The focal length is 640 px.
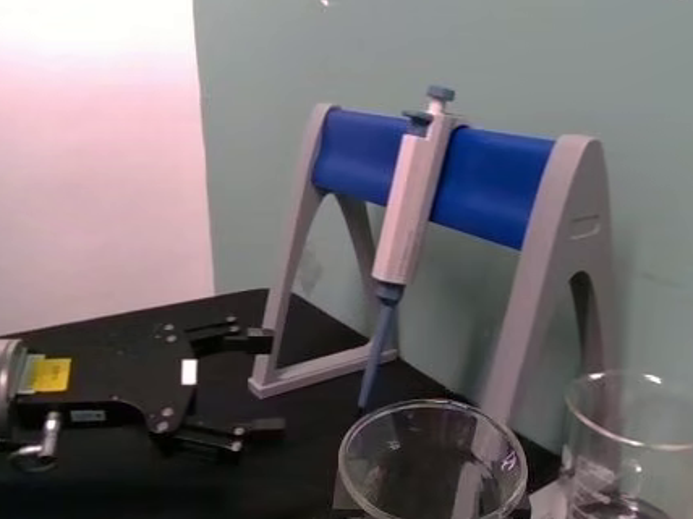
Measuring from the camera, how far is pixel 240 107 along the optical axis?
960mm

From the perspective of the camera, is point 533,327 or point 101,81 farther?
point 101,81

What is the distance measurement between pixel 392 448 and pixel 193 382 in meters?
0.238

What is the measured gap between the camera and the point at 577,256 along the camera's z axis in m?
0.370

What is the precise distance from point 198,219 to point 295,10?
0.463 metres

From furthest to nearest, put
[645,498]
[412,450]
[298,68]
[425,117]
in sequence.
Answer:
[298,68]
[425,117]
[645,498]
[412,450]

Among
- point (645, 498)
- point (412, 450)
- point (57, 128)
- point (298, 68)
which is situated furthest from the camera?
point (57, 128)

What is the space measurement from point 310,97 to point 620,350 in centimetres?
48.7

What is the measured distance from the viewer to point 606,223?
379 millimetres

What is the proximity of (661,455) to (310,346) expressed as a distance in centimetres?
45.4

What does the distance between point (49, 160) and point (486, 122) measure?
73.0cm

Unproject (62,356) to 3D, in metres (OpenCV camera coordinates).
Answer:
(-0.168, 0.058, 0.390)

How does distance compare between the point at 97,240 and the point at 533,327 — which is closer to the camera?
the point at 533,327

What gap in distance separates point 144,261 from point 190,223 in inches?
3.86

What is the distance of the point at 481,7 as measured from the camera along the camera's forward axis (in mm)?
522

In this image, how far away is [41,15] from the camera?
0.944m

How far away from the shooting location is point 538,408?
0.532 m

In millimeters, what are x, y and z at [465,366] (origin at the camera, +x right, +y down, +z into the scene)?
(116, 104, 610)

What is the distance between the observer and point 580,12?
1.450ft

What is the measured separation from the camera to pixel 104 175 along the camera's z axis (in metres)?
1.042

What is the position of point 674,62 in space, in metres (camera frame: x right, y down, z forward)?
(0.206, -0.125, 0.389)

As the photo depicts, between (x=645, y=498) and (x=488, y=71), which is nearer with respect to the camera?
(x=645, y=498)

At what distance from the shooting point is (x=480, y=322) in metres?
0.586
